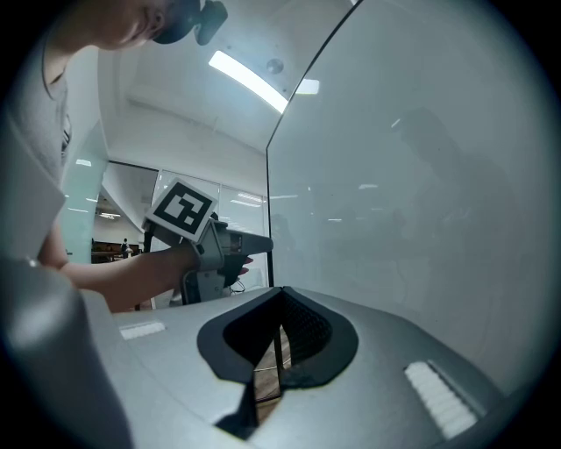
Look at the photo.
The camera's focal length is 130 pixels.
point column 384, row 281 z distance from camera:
0.162 metres
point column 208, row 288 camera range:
0.138 metres
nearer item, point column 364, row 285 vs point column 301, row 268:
point column 364, row 285
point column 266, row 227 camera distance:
3.121 metres
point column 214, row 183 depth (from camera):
2.368 metres
